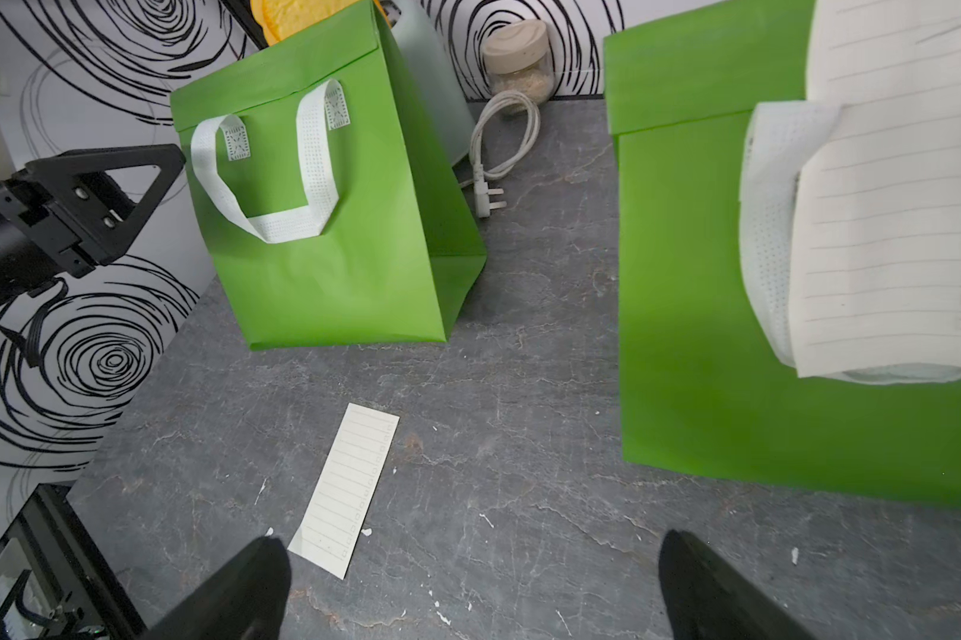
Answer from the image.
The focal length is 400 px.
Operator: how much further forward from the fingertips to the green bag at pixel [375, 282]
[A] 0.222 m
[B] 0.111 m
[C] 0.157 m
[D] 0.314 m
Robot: A
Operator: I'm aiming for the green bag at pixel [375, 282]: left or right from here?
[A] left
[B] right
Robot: A
